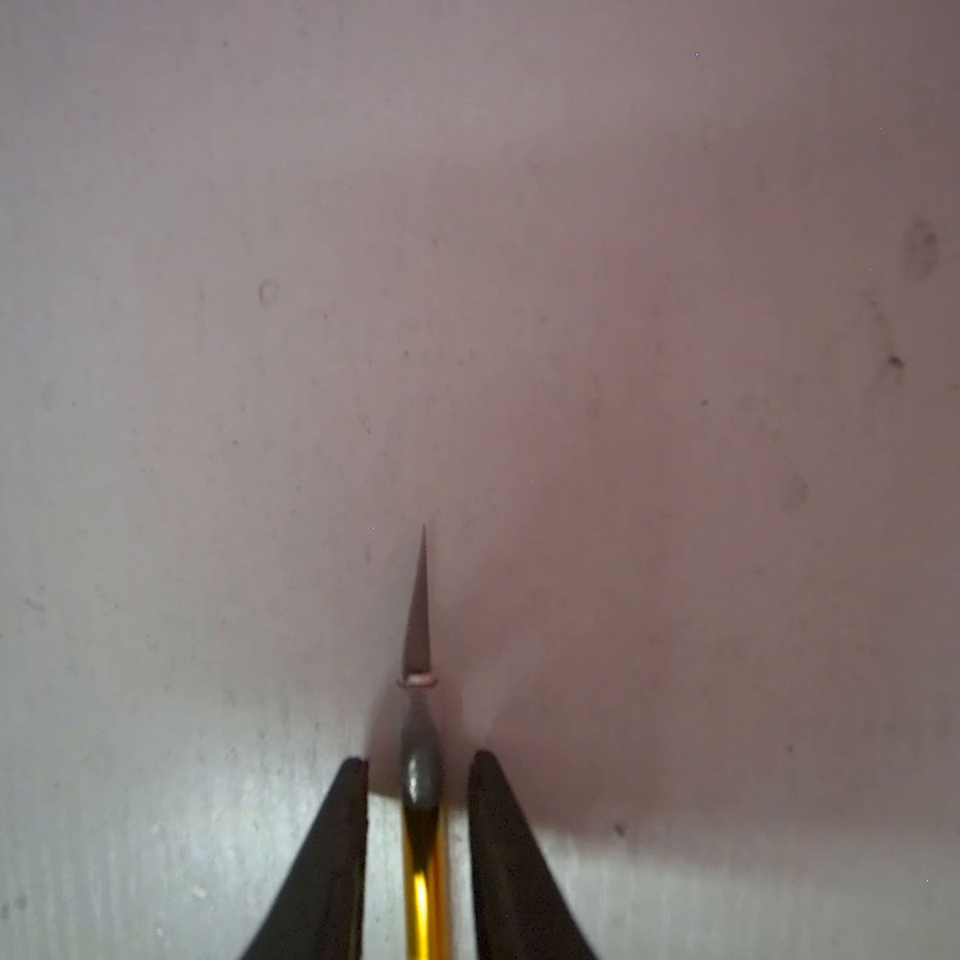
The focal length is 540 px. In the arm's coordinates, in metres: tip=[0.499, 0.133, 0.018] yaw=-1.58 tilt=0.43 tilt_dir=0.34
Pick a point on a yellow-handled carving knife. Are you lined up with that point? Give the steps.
Yellow-handled carving knife: pixel (422, 849)
Going straight down, the gripper lands at: (425, 785)
Error right in the picture ≈ 0.000 m
Error up in the picture ≈ -0.009 m
Picture right, in the arm's axes = (cos(yaw), sin(yaw)) = (cos(-1.58), sin(-1.58)) = (-0.009, -1.000)
Picture up, in the arm's axes = (-sin(yaw), cos(yaw)) = (1.000, -0.009)
Move = error right × picture right + error up × picture up = 0.000 × (-0.009, -1.000) + (-0.009) × (1.000, -0.009) = (-0.009, 0.000) m
Target = tip + move = (0.499, 0.133) + (-0.009, 0.000) = (0.490, 0.133) m
Length of the move = √((-0.009)² + 0.000²) = 0.009 m
Lined up (within 0.02 m)? 0.009 < 0.02, so yes
